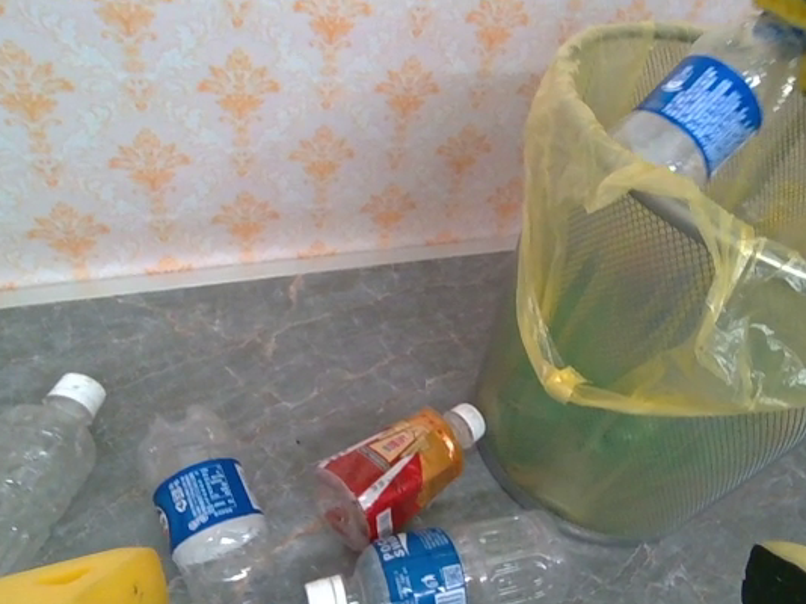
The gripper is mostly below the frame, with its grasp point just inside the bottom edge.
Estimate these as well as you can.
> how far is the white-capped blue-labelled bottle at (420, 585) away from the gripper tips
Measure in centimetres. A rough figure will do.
26 cm
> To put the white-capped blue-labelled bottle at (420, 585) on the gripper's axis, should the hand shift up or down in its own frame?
down
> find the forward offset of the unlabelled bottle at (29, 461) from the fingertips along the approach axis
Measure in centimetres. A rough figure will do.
21 cm
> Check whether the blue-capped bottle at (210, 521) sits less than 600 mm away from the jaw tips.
yes
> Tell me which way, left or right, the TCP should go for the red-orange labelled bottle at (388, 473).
left
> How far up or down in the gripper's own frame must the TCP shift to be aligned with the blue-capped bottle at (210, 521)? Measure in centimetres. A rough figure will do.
down: 16 cm
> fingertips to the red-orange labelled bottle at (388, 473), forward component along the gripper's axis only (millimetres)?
240 mm
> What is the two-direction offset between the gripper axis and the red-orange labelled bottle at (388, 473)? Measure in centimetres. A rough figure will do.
left: 4 cm, down: 16 cm
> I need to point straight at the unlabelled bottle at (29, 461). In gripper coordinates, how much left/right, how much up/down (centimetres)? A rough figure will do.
left: 24 cm, down: 13 cm
